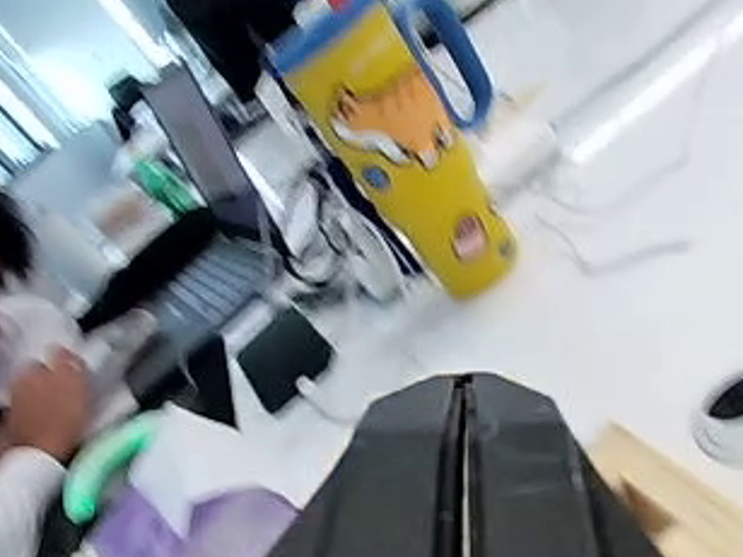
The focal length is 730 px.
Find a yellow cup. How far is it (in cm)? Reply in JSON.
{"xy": [355, 71], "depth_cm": 47.5}
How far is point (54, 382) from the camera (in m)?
0.837
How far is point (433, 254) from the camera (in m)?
0.550
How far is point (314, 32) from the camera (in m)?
0.468
